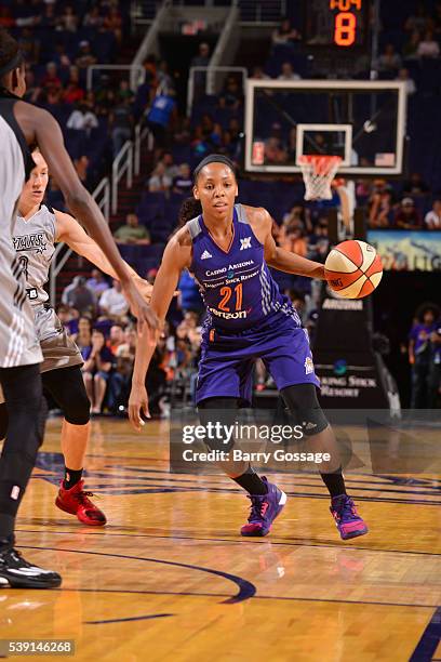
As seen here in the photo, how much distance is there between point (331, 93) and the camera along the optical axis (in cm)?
1344

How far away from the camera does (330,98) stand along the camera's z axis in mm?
13703

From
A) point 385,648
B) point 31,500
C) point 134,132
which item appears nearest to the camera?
point 385,648

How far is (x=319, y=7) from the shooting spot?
525 inches

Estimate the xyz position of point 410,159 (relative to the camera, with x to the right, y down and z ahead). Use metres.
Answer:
(3.10, -2.80, 18.86)

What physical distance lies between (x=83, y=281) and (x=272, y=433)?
7.42m

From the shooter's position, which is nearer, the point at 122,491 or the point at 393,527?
the point at 393,527

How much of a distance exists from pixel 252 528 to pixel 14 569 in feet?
6.19

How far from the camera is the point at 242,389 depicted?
6164mm

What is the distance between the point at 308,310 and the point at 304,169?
260 cm

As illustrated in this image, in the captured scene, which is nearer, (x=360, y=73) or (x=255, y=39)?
(x=360, y=73)

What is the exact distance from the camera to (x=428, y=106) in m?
19.8

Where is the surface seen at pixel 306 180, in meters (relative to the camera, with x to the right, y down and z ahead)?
(0.99, -1.75, 13.34)

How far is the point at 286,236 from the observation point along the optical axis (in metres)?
15.9

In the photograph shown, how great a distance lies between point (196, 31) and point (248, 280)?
19823 mm

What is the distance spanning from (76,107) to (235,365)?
52.4 feet

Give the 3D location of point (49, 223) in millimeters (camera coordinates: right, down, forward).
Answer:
(-928, -583, 6246)

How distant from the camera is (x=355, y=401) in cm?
1359

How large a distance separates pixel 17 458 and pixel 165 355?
10.4 metres

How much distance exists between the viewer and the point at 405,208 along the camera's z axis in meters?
16.4

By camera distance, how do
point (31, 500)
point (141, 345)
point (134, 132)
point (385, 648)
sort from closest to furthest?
1. point (385, 648)
2. point (141, 345)
3. point (31, 500)
4. point (134, 132)

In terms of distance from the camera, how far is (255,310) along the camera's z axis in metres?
6.04

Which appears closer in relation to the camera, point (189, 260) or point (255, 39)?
point (189, 260)
